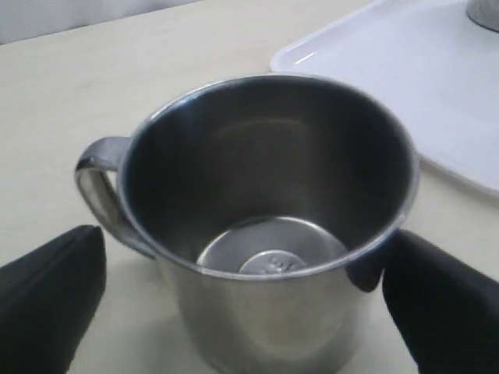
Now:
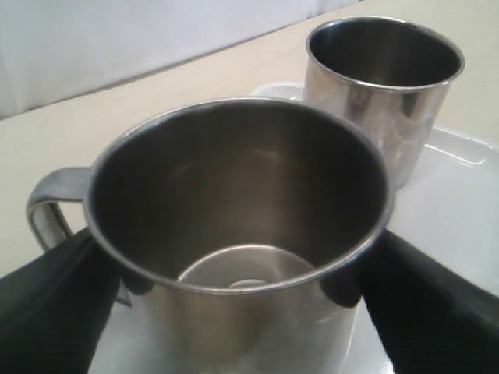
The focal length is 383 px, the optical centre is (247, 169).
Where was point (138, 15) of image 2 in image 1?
out of view
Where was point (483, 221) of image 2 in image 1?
out of view
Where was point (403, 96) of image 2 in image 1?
out of view
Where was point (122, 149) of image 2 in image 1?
moved
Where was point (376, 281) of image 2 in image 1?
on the gripper
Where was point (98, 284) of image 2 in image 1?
on the gripper
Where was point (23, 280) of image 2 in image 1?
on the gripper
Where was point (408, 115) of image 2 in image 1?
out of view
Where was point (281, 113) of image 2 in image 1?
moved
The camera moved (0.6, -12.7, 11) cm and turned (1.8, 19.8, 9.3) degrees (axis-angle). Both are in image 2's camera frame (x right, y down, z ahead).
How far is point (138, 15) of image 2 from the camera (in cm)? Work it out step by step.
Match in image 1: out of view, so can't triangulate
Estimated depth ≈ 29.7 cm
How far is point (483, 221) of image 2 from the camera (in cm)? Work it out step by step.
Match in image 1: out of view, so can't triangulate
Estimated depth ≈ 21.9 cm
